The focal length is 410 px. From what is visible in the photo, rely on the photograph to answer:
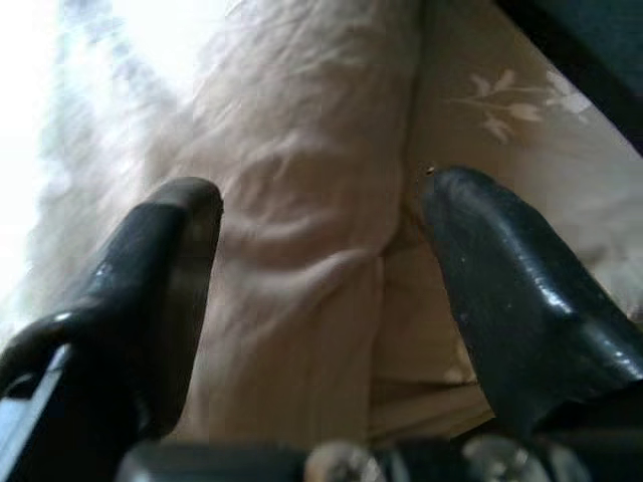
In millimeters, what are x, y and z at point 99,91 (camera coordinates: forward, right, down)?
(159, -87, -57)

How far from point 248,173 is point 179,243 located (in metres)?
0.080

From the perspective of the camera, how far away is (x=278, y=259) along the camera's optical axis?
135 millimetres

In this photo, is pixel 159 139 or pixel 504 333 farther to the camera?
pixel 159 139

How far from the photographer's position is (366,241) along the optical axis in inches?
6.65

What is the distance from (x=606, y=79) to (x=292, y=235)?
304 millimetres

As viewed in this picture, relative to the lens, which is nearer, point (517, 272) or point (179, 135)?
point (517, 272)

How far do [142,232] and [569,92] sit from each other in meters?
0.363

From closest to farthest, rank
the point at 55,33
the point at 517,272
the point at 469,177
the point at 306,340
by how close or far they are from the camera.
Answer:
the point at 517,272 < the point at 469,177 < the point at 306,340 < the point at 55,33

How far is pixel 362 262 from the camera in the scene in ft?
0.525

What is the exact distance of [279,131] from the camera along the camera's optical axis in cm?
15.6

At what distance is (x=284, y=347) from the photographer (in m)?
0.126

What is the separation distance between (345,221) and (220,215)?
6.3 cm

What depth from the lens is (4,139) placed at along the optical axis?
15.7 cm

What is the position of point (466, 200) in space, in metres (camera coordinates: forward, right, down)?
(0.077, 0.028, -0.007)

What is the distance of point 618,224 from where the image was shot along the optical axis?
0.874 ft

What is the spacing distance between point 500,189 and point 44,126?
156 millimetres

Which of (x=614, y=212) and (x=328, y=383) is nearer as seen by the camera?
(x=328, y=383)

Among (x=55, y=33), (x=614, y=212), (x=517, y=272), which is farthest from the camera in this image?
(x=614, y=212)

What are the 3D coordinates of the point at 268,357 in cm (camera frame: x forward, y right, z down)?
(12.1, -1.6, 3.7)

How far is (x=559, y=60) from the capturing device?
1.113 feet

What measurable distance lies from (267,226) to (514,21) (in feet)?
1.170

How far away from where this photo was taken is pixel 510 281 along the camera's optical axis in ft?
0.207
